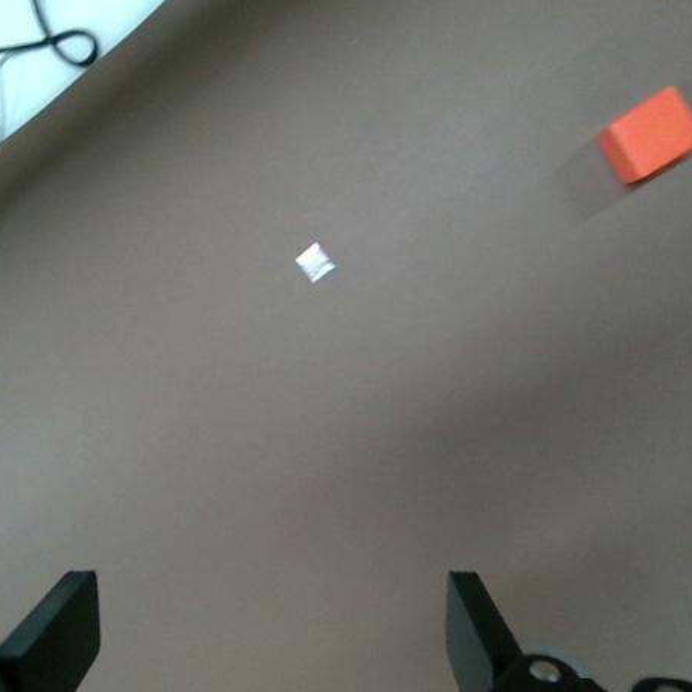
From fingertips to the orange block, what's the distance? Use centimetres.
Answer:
44.9 cm
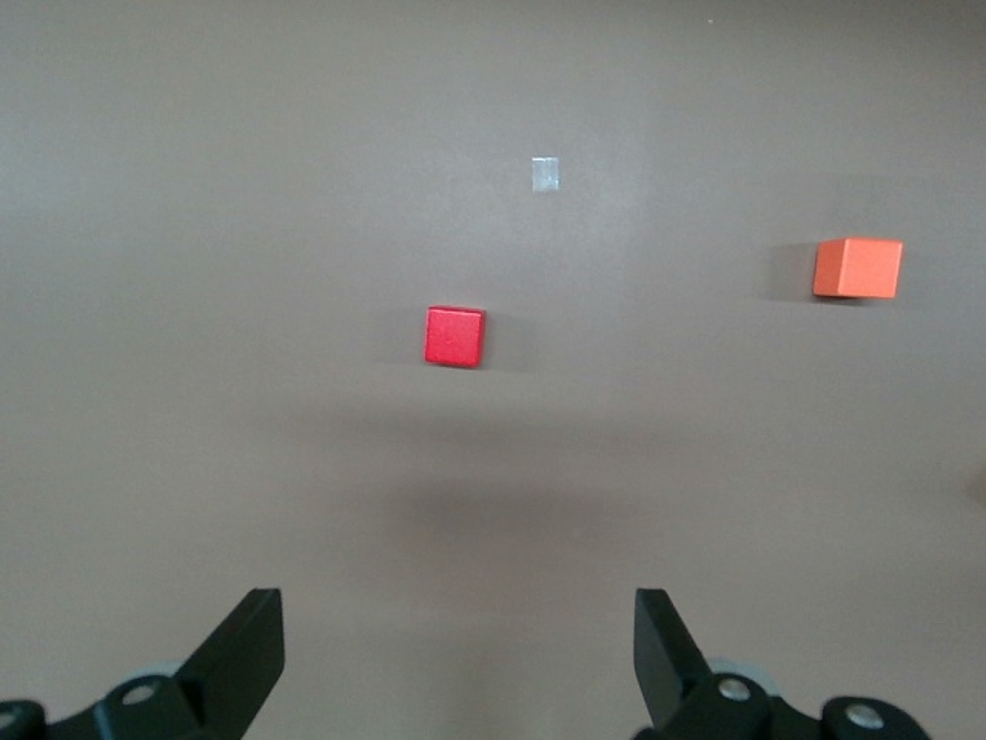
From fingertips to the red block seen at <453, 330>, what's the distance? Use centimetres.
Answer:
38.0 cm
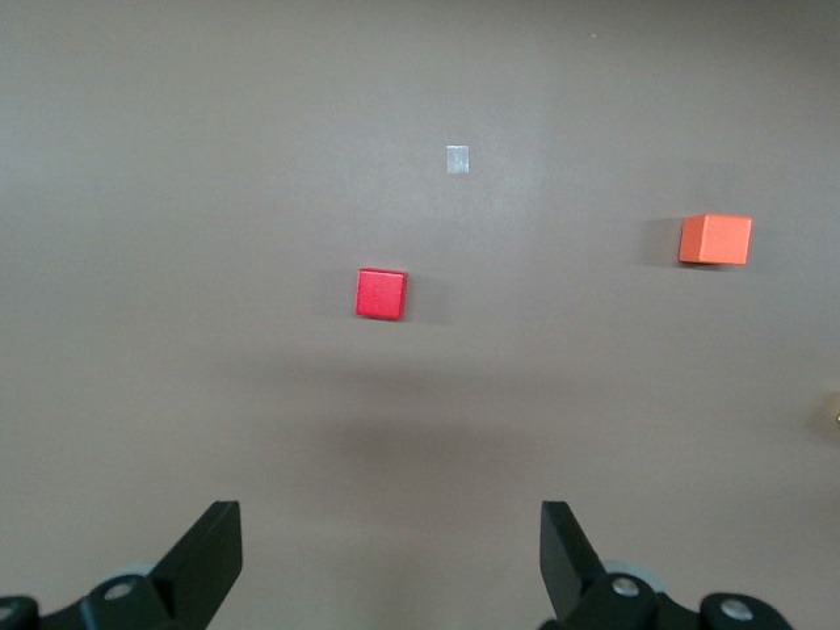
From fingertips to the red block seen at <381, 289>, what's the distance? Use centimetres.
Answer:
38.8 cm
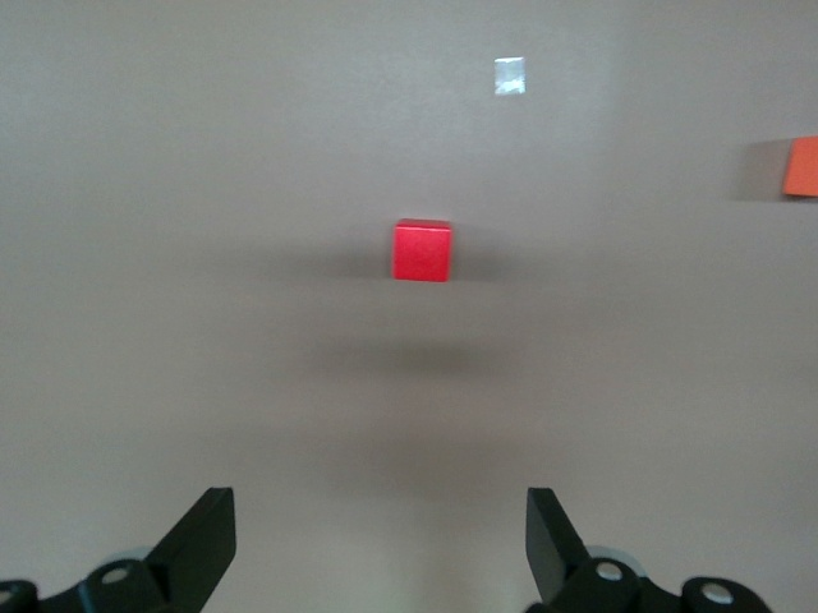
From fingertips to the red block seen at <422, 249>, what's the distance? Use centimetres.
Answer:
29.3 cm
